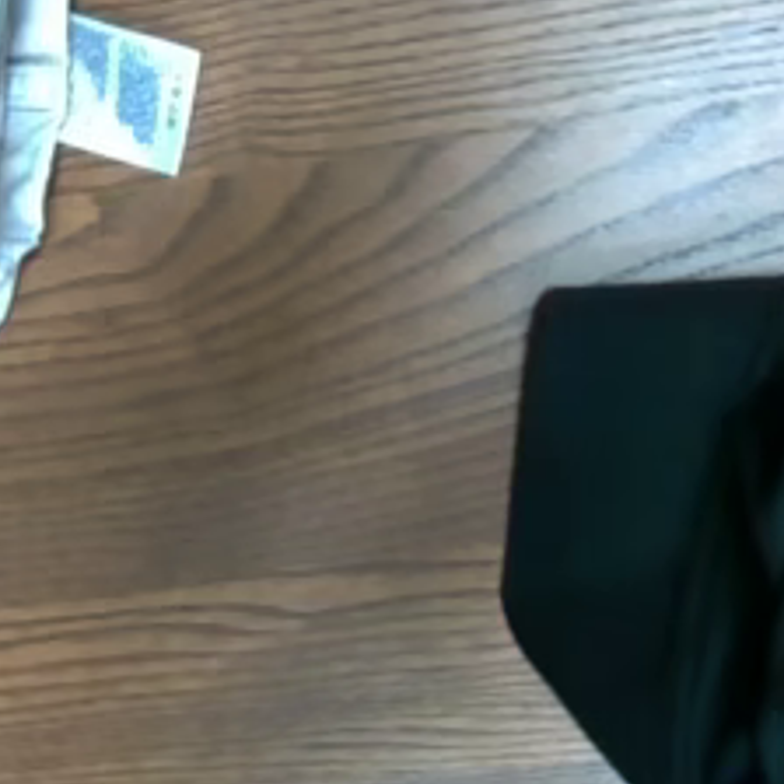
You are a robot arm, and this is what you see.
The white tag near column 134, row 71 less wide than 8 cm? Answer: yes
How far does the white tag near column 134, row 71 lie from the point of view of this shot? Answer: 32.3 cm
